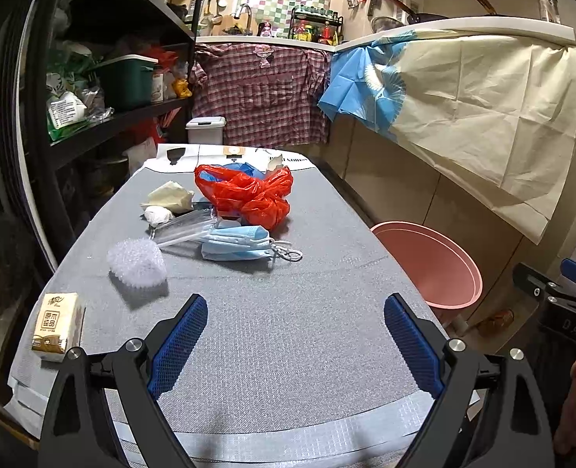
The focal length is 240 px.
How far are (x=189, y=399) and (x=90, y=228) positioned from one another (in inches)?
11.78

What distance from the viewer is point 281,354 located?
188mm

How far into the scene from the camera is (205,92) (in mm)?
1104

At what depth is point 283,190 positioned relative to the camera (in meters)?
0.340

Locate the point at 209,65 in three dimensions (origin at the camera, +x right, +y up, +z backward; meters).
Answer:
(-0.438, 0.907, -1.011)

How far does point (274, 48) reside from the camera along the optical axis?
3.380ft

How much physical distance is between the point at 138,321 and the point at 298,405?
6.48 inches

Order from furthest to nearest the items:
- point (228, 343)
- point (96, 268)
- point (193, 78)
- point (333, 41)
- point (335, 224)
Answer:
1. point (333, 41)
2. point (193, 78)
3. point (335, 224)
4. point (96, 268)
5. point (228, 343)

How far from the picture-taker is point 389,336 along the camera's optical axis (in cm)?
20.6

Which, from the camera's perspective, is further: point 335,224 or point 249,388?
point 335,224

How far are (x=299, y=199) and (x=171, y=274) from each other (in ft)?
0.868

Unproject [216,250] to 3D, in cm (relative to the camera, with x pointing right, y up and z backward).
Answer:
(-8.5, -2.0, -27.5)

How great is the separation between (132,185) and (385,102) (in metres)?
0.757

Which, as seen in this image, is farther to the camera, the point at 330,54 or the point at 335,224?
the point at 330,54

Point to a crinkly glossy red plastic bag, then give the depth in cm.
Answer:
(250, 198), 30.0 cm

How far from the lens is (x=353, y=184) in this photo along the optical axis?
3.532 ft

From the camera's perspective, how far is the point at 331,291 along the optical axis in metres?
0.255

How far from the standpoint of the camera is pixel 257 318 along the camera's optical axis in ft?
0.712
